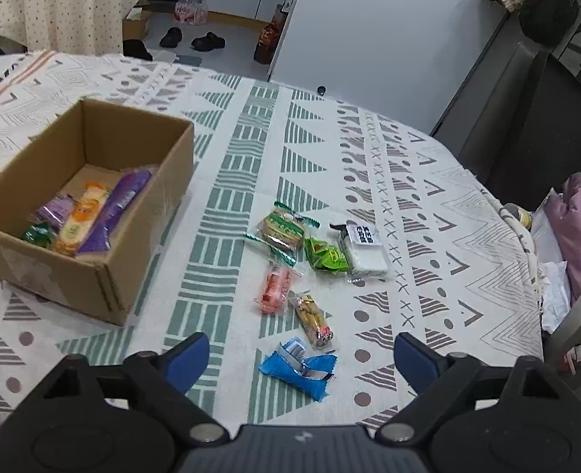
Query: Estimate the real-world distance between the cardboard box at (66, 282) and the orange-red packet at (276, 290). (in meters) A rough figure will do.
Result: About 0.19 meters
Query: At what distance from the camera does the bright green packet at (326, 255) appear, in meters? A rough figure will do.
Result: About 0.34 meters
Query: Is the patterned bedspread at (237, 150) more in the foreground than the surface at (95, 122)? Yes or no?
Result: No
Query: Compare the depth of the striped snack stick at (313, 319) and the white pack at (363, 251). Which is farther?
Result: The white pack
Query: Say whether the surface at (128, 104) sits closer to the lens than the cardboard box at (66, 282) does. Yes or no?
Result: No
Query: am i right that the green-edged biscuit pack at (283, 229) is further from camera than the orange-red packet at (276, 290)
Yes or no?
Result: Yes
